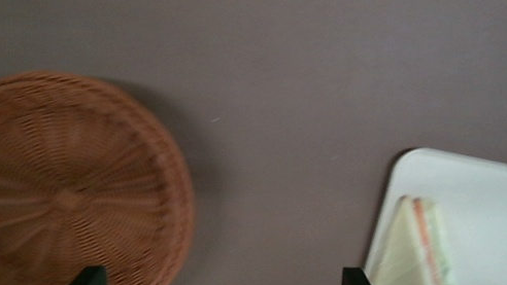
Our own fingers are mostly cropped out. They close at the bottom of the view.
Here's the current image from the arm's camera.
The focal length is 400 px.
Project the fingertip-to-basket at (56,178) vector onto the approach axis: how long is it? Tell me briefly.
About 0.296 meters, forward only.
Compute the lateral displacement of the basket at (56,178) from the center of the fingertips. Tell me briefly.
Roughly 0.219 meters to the left for the basket at (56,178).
